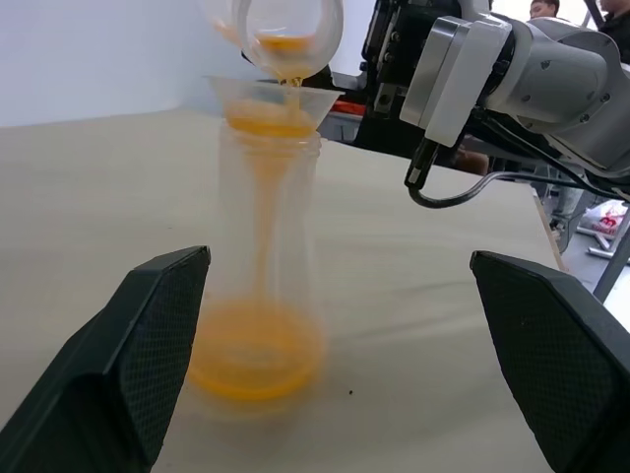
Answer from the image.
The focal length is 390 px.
<question>How far off is the spot at (368, 64) from whoever took this picture, in cm?</question>
<answer>20.1</answer>
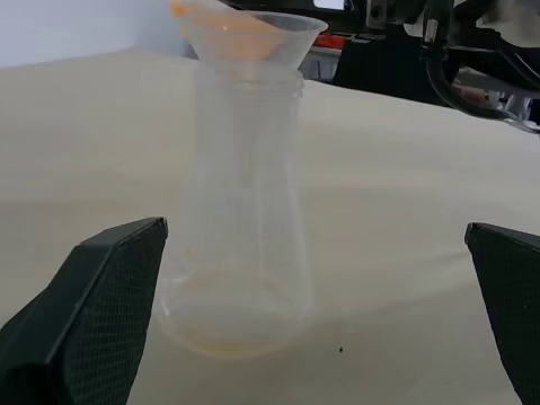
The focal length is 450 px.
<question>How far off is the spot at (523, 377) from whoever took this picture, in cm?</question>
<answer>7.5</answer>
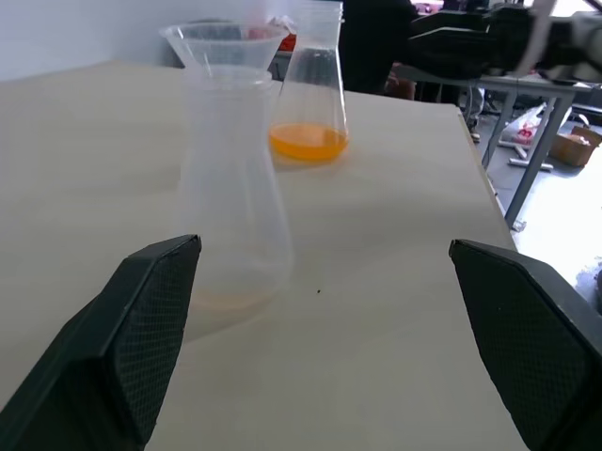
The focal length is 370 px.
<question>How far off is the spot at (482, 201) from whoever took this picture, in cm?</question>
<answer>40.0</answer>
